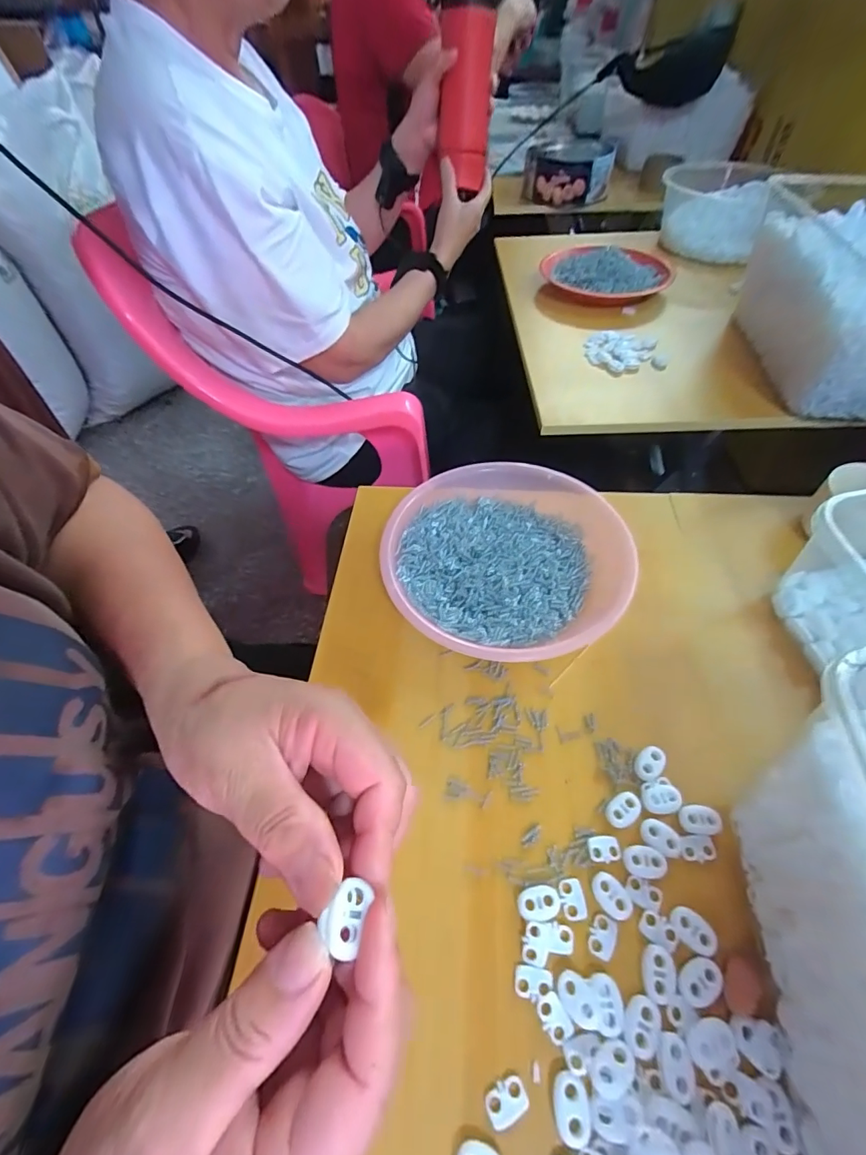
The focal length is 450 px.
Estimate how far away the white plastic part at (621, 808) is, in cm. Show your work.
Edges: (623, 791), (623, 829)
Physical size ≈ 2.2 cm
Size in pixels = 829 - 791 = 38 px
Distance from the camera = focal length · physical size / size in pixels = 450 · 2.2 / 38 = 26.1 cm
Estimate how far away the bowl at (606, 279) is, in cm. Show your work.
Edges: (539, 271), (673, 278)
Physical size ≈ 20.3 cm
Size in pixels = √((673 - 539)² + (278 - 271)²) = 134 px
Distance from the camera = focal length · physical size / size in pixels = 450 · 20.3 / 134 = 68.2 cm
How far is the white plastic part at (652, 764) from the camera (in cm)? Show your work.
Edges: (650, 745), (650, 782)
Physical size ≈ 2.3 cm
Size in pixels = 782 - 745 = 37 px
Distance from the camera = focal length · physical size / size in pixels = 450 · 2.3 / 37 = 28.0 cm
